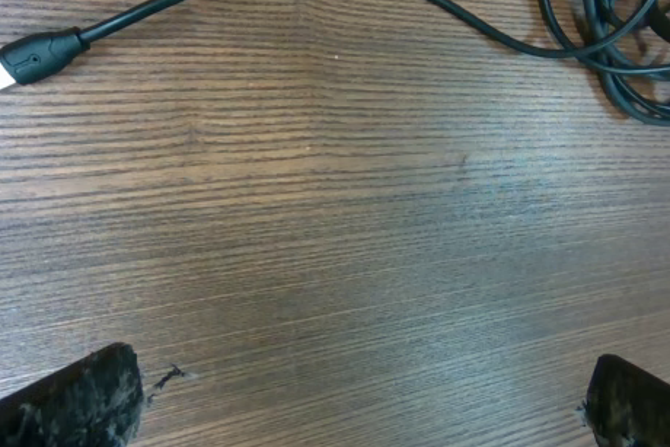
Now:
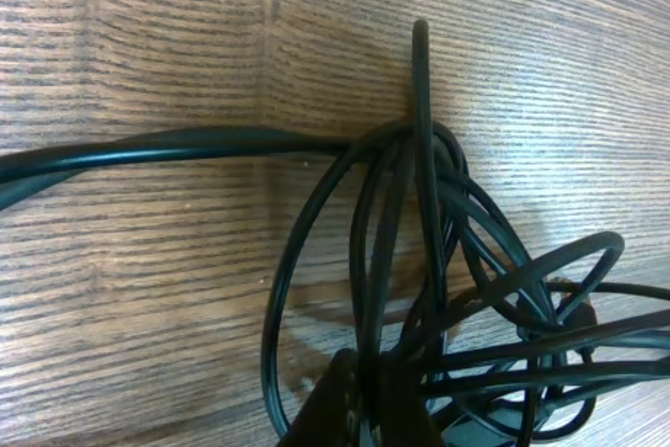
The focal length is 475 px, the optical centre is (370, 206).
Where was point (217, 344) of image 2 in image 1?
[277, 194]
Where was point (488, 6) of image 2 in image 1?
out of view
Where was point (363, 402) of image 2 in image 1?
on the gripper
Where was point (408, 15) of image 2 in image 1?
out of view
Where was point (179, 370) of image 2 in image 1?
[251, 211]
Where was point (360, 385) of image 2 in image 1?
on the gripper
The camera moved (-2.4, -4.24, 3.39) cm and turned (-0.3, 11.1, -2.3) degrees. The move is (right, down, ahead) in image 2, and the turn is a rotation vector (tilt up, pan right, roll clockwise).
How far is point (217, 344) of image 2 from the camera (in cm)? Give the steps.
In image 1: (277, 194)
Lens distortion: small
Corrected for the turn = (277, 194) rotated by (0.3, -11.1, 2.3) degrees = (177, 185)
Parallax in y = 185 - 344 = -159 px
Pixels from centre = 185 - 206 = -21 px
Depth = (focal length * move down - pixels from centre * move ahead) / parallax = (475 * (-4.24) - (-21) * 3.39) / (-159) = (-2014 - (-71.19)) / (-159) = -1942.81 / (-159) = 12.2 cm
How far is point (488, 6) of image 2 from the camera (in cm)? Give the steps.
In image 1: out of view, so can't triangulate
Depth ≈ 14.6 cm
